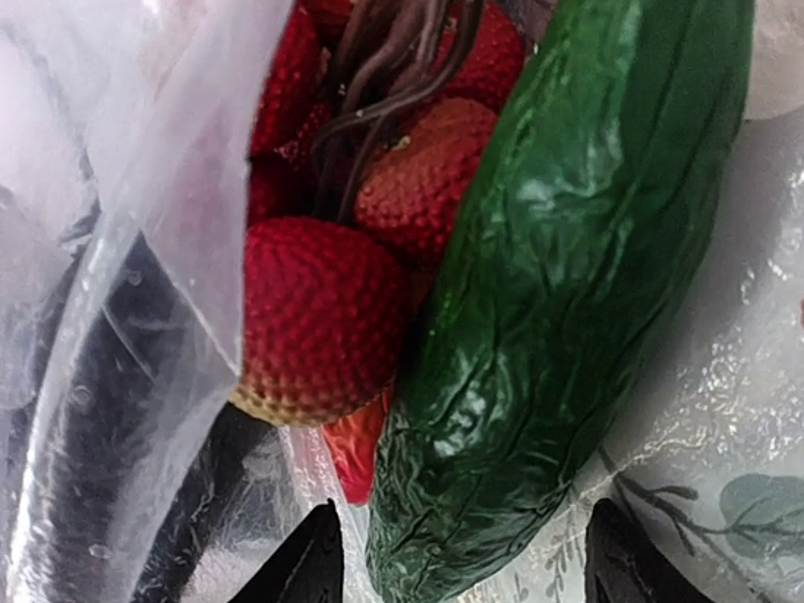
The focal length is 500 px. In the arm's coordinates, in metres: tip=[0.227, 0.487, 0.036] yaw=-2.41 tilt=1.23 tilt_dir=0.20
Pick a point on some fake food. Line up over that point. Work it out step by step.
Fake food: at (425, 202)
Going straight down, the gripper lands at: (463, 526)
Offset right in the image ≈ 0.008 m (as if seen from straight overhead; perspective puts the point's pixel left of the landing spot)
Offset up in the image ≈ 0.064 m
Image right, in the arm's axes = (cos(yaw), sin(yaw)) = (cos(-2.41), sin(-2.41)) = (-0.744, -0.668)
Image up, in the arm's axes = (-sin(yaw), cos(yaw)) = (0.668, -0.744)
Move = offset right · image right + offset up · image up = 0.008 · (-0.744, -0.668) + 0.064 · (0.668, -0.744) = (0.037, -0.053) m
Goal = tip + move = (0.227, 0.487) + (0.037, -0.053) = (0.264, 0.434) m
Length of the move = √(0.037² + (-0.053)²) = 0.065 m
Lined up before moving (within 0.02 m)? 0.065 ≥ 0.02, so no
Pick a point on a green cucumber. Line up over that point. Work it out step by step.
Green cucumber: at (571, 259)
Going straight down, the gripper lands at: (463, 526)
Offset right in the image ≈ 0.040 m
Offset up in the image ≈ 0.051 m
Image right, in the arm's axes = (cos(yaw), sin(yaw)) = (cos(-2.41), sin(-2.41)) = (-0.744, -0.668)
Image up, in the arm's axes = (-sin(yaw), cos(yaw)) = (0.668, -0.744)
Move = offset right · image right + offset up · image up = 0.040 · (-0.744, -0.668) + 0.051 · (0.668, -0.744) = (0.004, -0.065) m
Goal = tip + move = (0.227, 0.487) + (0.004, -0.065) = (0.231, 0.422) m
Length of the move = √(0.004² + (-0.065)²) = 0.065 m
Lined up before moving (within 0.02 m)? 0.065 ≥ 0.02, so no
